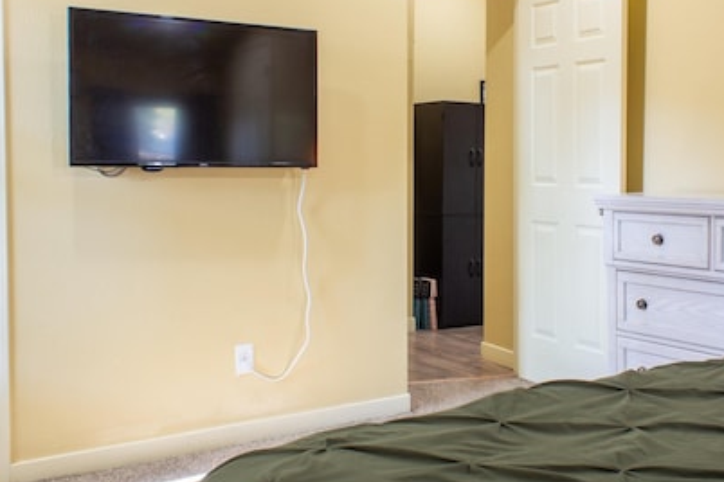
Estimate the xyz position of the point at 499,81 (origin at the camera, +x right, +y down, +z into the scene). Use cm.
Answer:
(81, -94, 483)

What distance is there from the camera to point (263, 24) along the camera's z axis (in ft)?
11.4

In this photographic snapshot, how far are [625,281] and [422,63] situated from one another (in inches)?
141

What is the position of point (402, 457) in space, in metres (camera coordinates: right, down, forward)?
(0.06, 0.33, 1.28)

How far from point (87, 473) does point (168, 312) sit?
0.64m

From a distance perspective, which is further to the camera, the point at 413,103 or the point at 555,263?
the point at 413,103

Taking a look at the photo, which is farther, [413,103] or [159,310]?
[413,103]

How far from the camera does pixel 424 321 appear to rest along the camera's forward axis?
6.19m

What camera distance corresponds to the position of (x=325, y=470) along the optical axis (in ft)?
4.05

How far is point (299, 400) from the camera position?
3697 millimetres

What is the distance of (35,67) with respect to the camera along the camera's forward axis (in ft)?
10.0

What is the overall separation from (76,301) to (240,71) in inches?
41.6

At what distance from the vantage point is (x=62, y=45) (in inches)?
122

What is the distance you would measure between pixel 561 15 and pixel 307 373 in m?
2.17

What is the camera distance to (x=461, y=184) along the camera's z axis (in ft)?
20.3

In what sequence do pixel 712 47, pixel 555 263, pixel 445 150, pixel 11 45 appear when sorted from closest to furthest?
pixel 11 45 → pixel 712 47 → pixel 555 263 → pixel 445 150

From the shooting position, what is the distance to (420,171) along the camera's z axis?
6360mm

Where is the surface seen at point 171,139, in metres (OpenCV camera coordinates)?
(-0.70, -0.38, 3.16)

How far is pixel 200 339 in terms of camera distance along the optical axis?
3450 millimetres

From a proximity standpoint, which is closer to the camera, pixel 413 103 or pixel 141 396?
pixel 141 396

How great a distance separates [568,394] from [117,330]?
2.13 meters

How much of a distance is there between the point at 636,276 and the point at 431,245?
9.90ft

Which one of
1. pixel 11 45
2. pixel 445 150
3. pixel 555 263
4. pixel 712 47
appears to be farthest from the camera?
pixel 445 150
